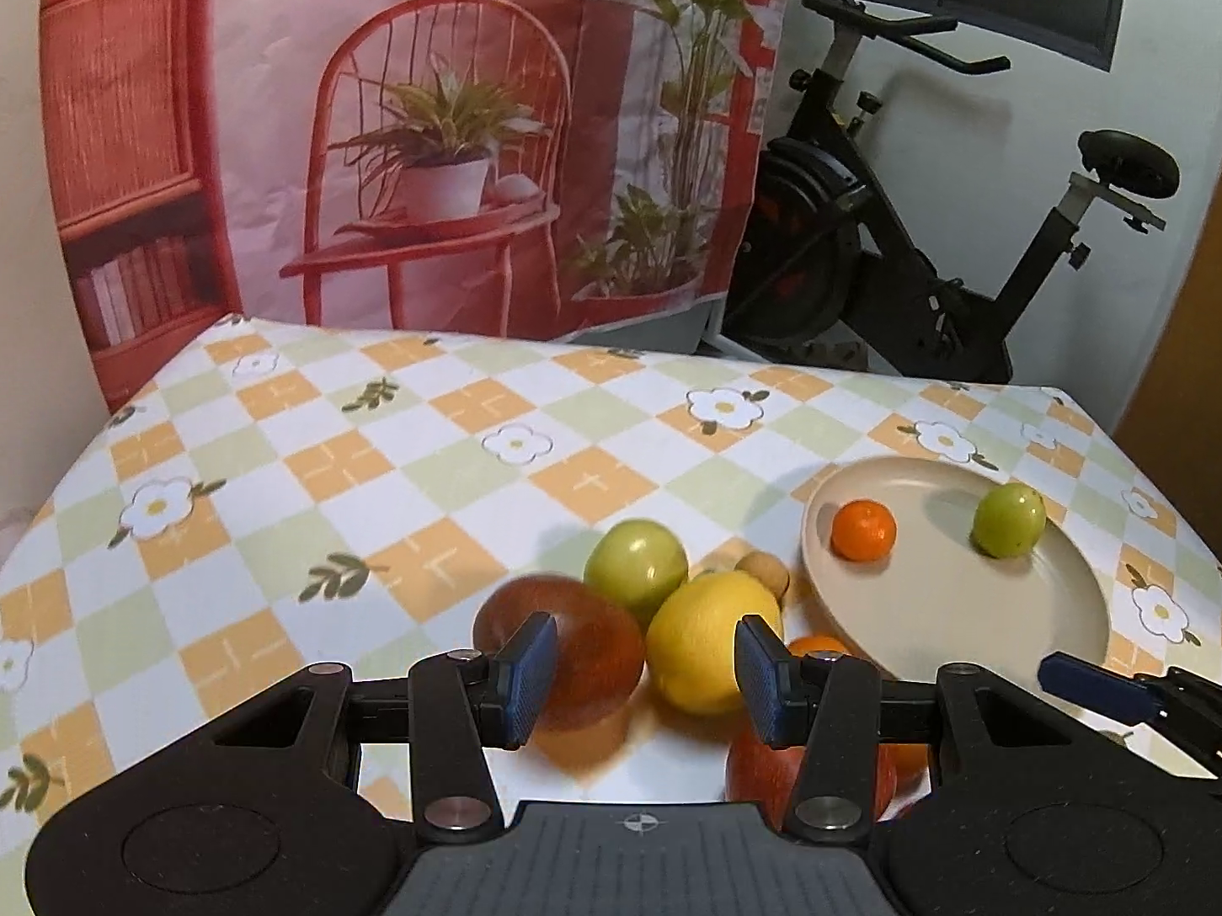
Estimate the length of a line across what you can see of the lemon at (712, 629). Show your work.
Real span: about 6.1 cm
Edge pixels: (676, 708), (740, 572)
Span in pixels = sqrt((740 - 676)^2 + (708 - 572)^2) = 150 px
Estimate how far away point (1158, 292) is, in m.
0.988
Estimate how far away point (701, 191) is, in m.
1.156
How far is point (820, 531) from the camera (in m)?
0.339
